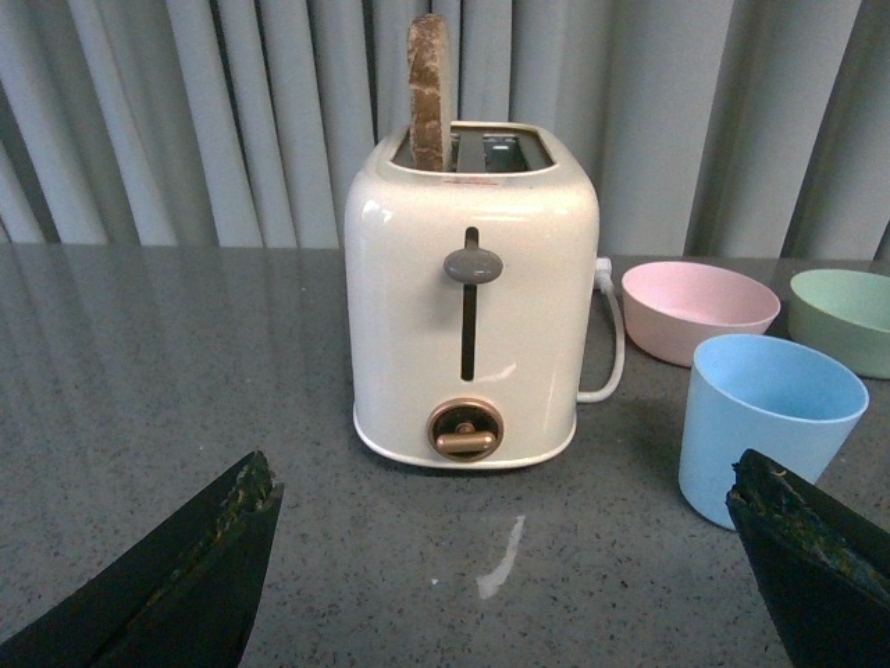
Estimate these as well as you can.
> Would pushing the cup away from the cream toaster send it rightward in this image?
Yes.
> If a cloth is pulled across the picture starting from the right edge, which gets covered first: the cup or the cream toaster?
The cup.
> A curtain is raised over the photo from its bottom edge. Which of the cream toaster or the cup gets covered first?
The cup.
